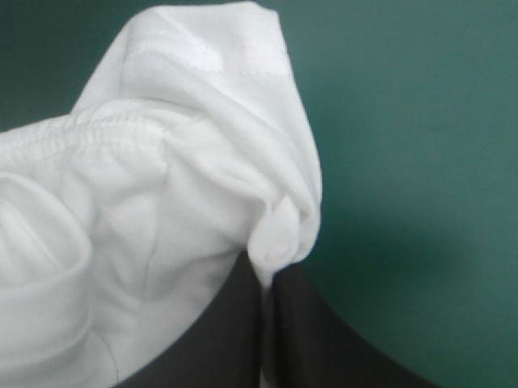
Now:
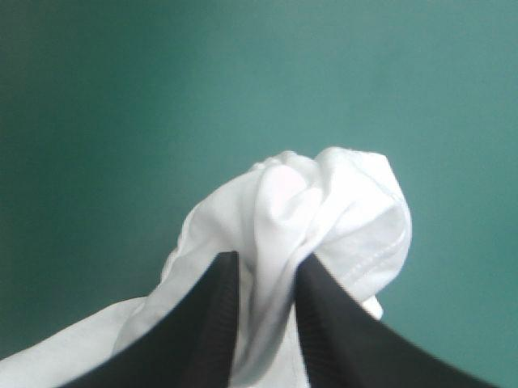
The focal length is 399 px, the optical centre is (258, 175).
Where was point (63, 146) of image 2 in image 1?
out of view
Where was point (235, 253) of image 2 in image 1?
moved
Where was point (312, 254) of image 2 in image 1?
moved
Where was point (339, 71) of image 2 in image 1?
out of view
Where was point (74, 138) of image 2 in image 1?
out of view
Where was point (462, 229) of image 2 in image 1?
out of view
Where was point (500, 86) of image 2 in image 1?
out of view
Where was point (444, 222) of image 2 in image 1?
out of view
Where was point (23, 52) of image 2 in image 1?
out of view
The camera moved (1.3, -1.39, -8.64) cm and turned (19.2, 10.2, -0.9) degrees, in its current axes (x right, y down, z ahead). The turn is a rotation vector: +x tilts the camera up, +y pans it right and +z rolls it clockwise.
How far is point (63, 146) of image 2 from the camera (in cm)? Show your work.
Match in image 1: out of view, so can't triangulate
Estimated depth: about 20.7 cm
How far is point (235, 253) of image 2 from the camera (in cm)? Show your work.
Match in image 1: it moved, so can't triangulate
Estimated depth: about 11.8 cm
